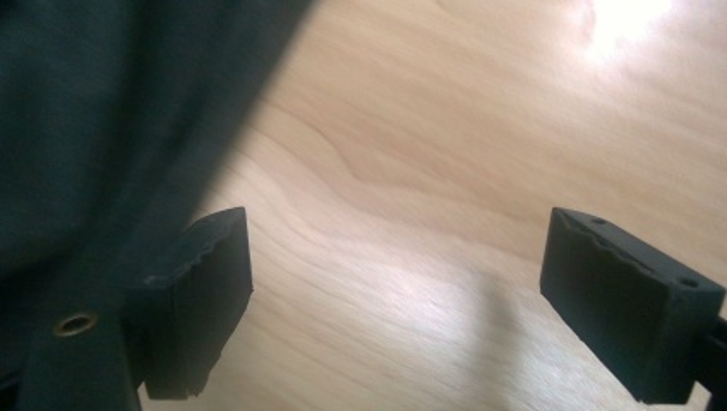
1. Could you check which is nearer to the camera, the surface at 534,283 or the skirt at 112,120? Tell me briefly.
The surface at 534,283 is in front.
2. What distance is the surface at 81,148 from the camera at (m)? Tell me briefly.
Maybe 0.142 metres.
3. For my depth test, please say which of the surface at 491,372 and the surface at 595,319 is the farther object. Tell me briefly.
It's the surface at 491,372.
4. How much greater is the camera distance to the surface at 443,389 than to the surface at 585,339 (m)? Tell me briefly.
Roughly 0.029 metres farther from the camera.
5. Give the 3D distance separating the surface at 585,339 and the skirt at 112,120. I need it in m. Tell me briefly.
It's about 0.180 metres.
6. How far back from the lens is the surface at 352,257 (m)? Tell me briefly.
The depth is 0.128 metres.
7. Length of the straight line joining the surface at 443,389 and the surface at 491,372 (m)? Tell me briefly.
Around 0.015 metres.
